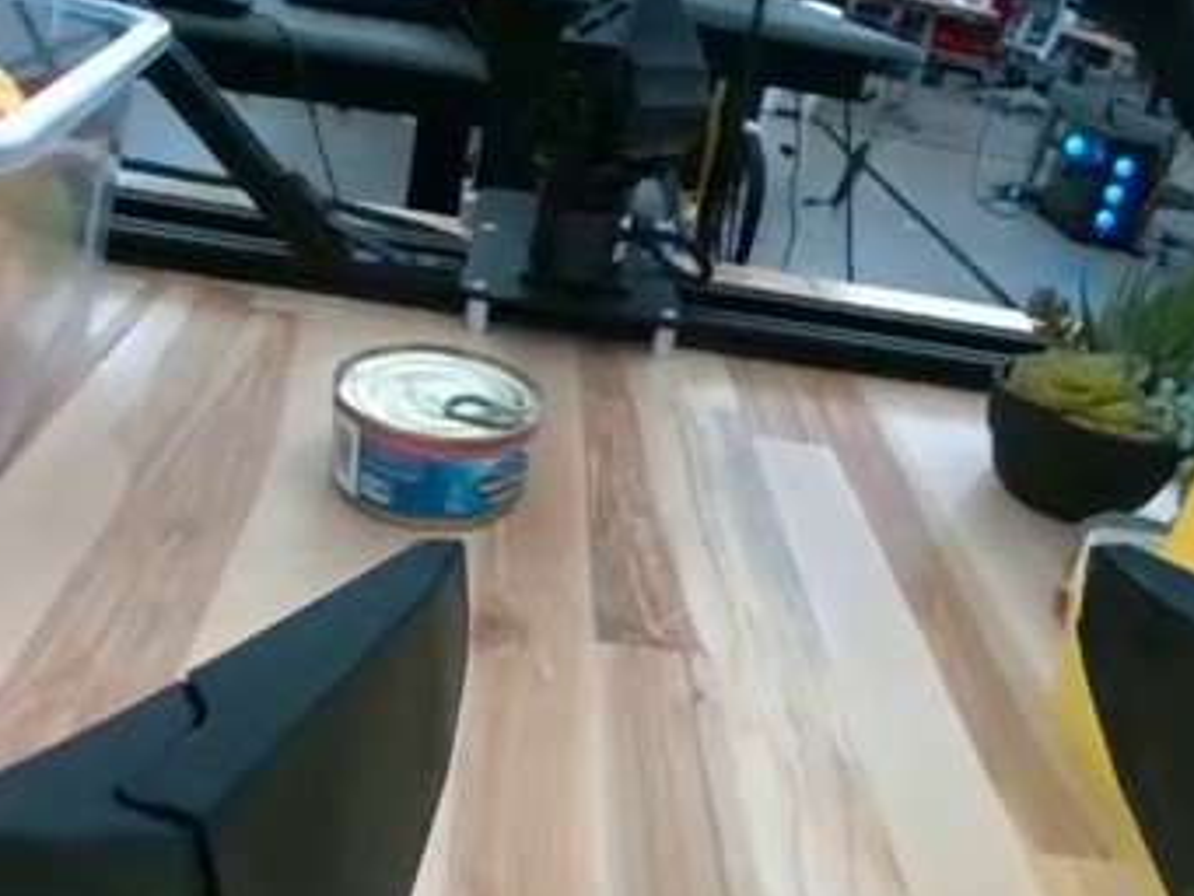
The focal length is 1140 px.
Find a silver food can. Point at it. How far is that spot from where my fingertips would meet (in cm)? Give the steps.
Where the fingertips would meet: at (781, 592), depth ≈ 10.9 cm
Silver food can: at (439, 411), depth ≈ 45.1 cm
Ahead = object depth - fingertip depth = 45.1 - 10.9 = 34.2 cm
Right of the fingertips ≈ -10.2 cm
Down from the fingertips ≈ -1.3 cm
Distance = √(ahead² + right² + down²) = √(34.2² + (-10.2)² + (-1.3)²) = 35.7 cm
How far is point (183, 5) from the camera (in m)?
0.94
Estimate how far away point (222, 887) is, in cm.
6.1
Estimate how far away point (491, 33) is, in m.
1.01
